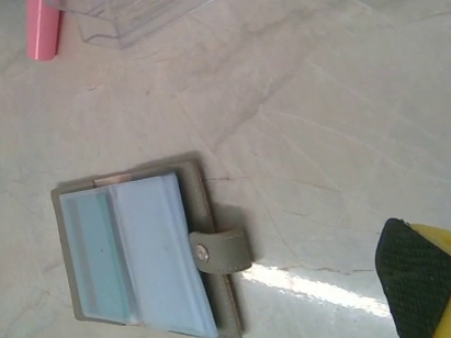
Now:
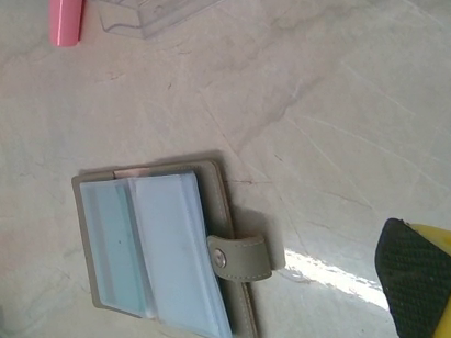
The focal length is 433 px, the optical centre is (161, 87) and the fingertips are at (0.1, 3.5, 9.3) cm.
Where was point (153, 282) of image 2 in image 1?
[136, 286]
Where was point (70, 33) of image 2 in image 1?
[48, 46]
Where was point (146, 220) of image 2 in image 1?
[128, 224]
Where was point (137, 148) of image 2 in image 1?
[117, 156]
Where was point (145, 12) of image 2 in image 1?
[122, 24]
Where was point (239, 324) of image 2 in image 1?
[223, 317]
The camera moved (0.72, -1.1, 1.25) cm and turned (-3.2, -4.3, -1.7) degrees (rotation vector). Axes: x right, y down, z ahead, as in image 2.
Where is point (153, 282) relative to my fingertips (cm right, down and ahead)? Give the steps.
Match in image 1: (136, 286)
Lens distortion: small
Without the rotation = (136, 286) rotated by (3.2, 4.3, 1.7) degrees = (163, 257)
Shift in y = 257 - 282 = -25 px
Pixels from centre = 257 - 87 = 170 px
Depth = (focal length * move down - pixels from centre * move ahead) / shift = (433 * (-1.1) - 170 * 1.25) / (-25) = (-476.3 - 212.5) / (-25) = -688.8 / (-25) = 27.6 cm
Right of the camera = (x - centre x) * depth / focal length = (153 - 161) * 27.6 / 433 = -0.5 cm
Down from the camera = (y - centre y) * depth / focal length = (282 - 87) * 27.6 / 433 = 12.4 cm
Offset = (right, down, depth) - fingertips = (-0.5, 12.4, 27.6) - (0.1, 3.5, 9.3) = (-0.6, 8.9, 18.3) cm
Between the fingers? no
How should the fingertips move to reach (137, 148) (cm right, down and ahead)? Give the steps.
Match in image 1: (117, 156)
Lens distortion: small
Without the rotation = (117, 156) rotated by (3.2, 4.3, 1.7) degrees = (148, 130)
Shift in y = 130 - 148 = -18 px
Pixels from centre = 130 - 87 = 43 px
Depth = (focal length * move down - pixels from centre * move ahead) / shift = (433 * (-1.1) - 43 * 1.25) / (-18) = (-476.3 - 53.75) / (-18) = -530.05 / (-18) = 29.4 cm
Right of the camera = (x - centre x) * depth / focal length = (137 - 161) * 29.4 / 433 = -1.6 cm
Down from the camera = (y - centre y) * depth / focal length = (148 - 87) * 29.4 / 433 = 4.1 cm
Offset = (right, down, depth) - fingertips = (-1.6, 4.1, 29.4) - (0.1, 3.5, 9.3) = (-1.7, 0.6, 20.1) cm
Between the fingers? no
